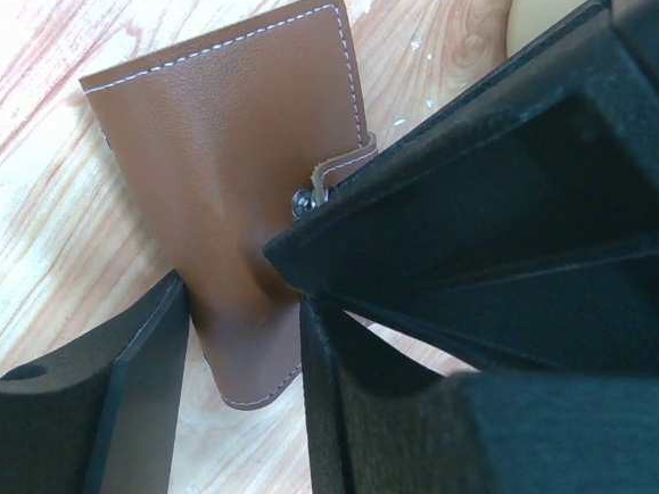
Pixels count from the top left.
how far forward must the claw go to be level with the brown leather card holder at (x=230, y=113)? I'd say 11 millimeters.
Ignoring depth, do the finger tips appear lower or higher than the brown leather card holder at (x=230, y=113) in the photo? In the photo, the finger tips appear lower than the brown leather card holder at (x=230, y=113).
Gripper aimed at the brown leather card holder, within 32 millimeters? No.
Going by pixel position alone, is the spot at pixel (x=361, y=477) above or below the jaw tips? The spot at pixel (x=361, y=477) appears below the jaw tips in the image.
